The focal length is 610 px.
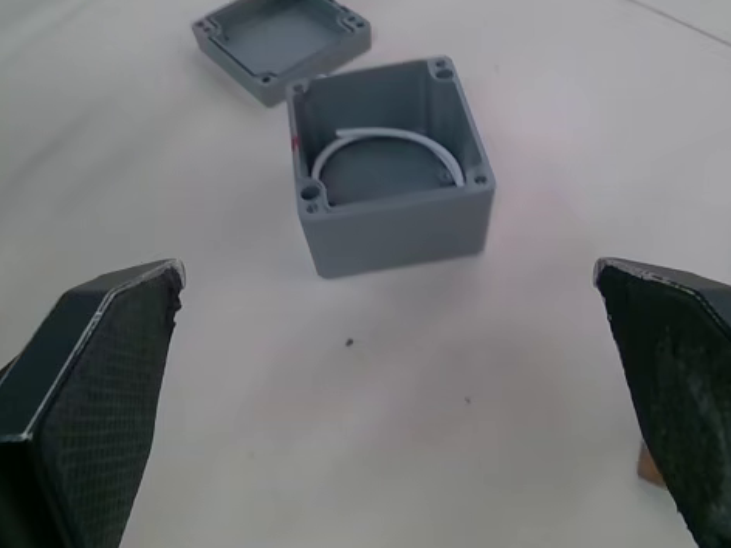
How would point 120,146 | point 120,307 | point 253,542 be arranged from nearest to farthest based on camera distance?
point 120,307
point 253,542
point 120,146

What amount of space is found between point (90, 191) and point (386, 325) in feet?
0.544

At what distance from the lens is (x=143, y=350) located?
0.277 ft

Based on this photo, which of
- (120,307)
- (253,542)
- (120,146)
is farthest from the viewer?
(120,146)

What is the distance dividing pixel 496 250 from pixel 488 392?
0.210 ft

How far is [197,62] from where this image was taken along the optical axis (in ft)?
1.119

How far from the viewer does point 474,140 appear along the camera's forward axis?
22.9cm

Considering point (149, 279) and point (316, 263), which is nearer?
point (149, 279)

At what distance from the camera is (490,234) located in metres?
0.258

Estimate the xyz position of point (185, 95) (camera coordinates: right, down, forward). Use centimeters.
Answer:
(-9.9, -9.8, 32.7)

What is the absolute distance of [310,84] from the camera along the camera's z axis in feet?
0.829

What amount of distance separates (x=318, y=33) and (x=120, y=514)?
0.310 meters

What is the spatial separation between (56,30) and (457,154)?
28.4 cm

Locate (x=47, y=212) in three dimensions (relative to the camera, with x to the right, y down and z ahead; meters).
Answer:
(-0.155, -0.030, 0.290)

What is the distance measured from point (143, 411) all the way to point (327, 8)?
30.4cm

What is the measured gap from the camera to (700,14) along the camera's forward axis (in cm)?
32.2

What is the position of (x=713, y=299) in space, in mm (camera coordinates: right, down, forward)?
(43, 3, 75)

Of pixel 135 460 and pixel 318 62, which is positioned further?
pixel 318 62

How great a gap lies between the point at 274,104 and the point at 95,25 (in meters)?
0.153

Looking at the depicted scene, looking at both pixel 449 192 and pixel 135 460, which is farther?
pixel 449 192

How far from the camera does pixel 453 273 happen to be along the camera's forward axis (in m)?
0.250

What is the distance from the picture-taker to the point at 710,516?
0.243ft

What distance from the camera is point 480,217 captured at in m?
0.233
